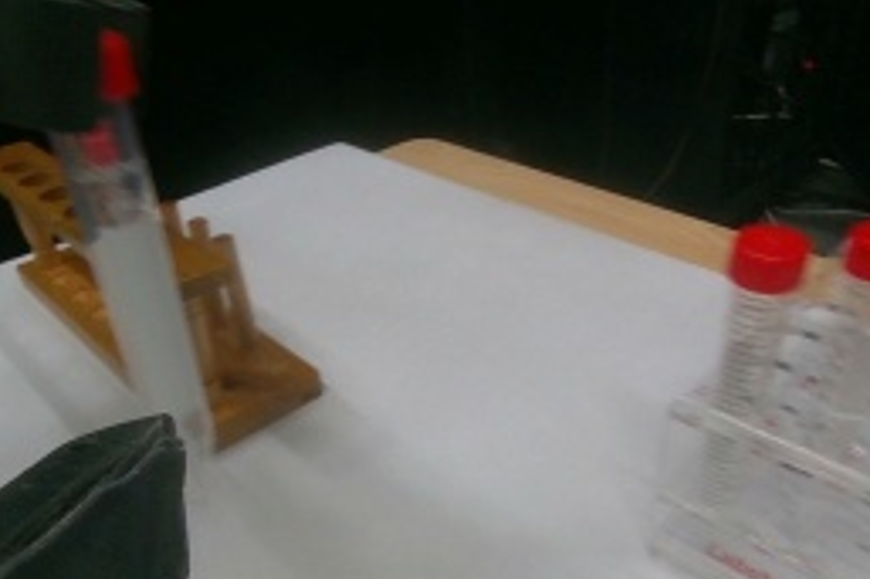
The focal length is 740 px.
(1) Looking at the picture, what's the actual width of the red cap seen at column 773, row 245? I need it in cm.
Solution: ~1.8cm
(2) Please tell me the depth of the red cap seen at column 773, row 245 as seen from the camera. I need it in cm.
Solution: ~19.7cm
